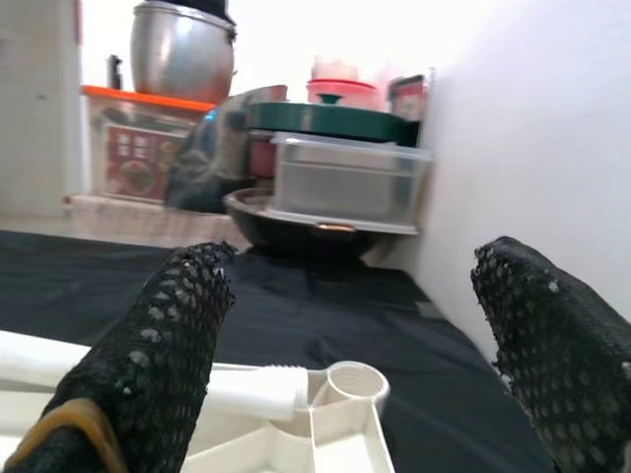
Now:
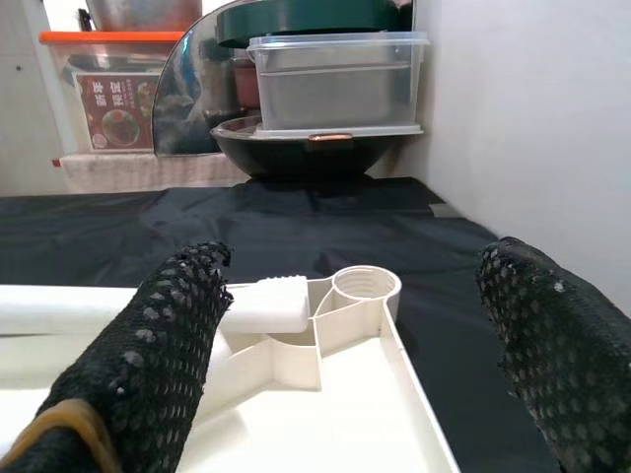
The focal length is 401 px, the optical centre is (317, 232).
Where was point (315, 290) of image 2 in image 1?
[312, 381]
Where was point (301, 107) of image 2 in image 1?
[311, 195]
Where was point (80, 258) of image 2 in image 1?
[93, 312]
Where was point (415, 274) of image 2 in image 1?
[399, 373]
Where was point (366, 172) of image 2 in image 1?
[360, 257]
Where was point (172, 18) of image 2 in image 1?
[204, 90]
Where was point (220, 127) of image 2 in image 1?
[232, 196]
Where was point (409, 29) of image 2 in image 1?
[414, 144]
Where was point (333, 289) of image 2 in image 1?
[328, 382]
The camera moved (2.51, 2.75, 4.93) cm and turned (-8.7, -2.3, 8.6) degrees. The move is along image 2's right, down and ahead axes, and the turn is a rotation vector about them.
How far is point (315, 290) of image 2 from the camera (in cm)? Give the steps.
In image 1: (312, 381)
Lens distortion: small
Without the rotation = (312, 381) rotated by (8.7, 2.3, -8.6) degrees = (345, 313)
Parallax in x = 345 − 315 = 30 px
Pixels from centre = 345 − 317 = 28 px
Depth = (focal length × move right − pixels from centre × move ahead) ÷ parallax = (401 × 2.51 − 28 × 4.93) ÷ 30 = (1006.51 − 138.04) ÷ 30 = 868.47 ÷ 30 = 28.9 cm
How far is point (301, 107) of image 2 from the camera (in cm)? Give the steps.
In image 1: (311, 195)
Lens distortion: small
Without the rotation = (311, 195) rotated by (8.7, 2.3, -8.6) degrees = (317, 133)
Parallax in y = 133 − 107 = 26 px
Pixels from centre = 133 − 232 = -99 px
Depth = (focal length × move down − pixels from centre × move ahead) ÷ parallax = (401 × 2.75 − (-99) × 4.93) ÷ 26 = (1102.75 − (-488.07)) ÷ 26 = 1590.82 ÷ 26 = 61.2 cm
